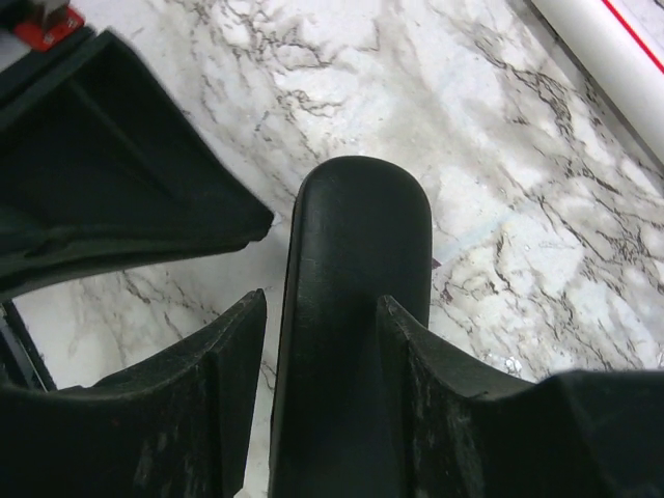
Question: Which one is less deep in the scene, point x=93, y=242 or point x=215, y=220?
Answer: I'd say point x=93, y=242.

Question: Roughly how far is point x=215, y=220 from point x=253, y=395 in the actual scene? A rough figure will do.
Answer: Estimated: 0.06m.

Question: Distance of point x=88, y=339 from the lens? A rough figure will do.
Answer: Point x=88, y=339 sits about 0.22m away.

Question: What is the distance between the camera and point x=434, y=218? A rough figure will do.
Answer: Point x=434, y=218 sits about 0.21m away.

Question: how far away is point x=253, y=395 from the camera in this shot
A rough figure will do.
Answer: Looks like 0.13m.

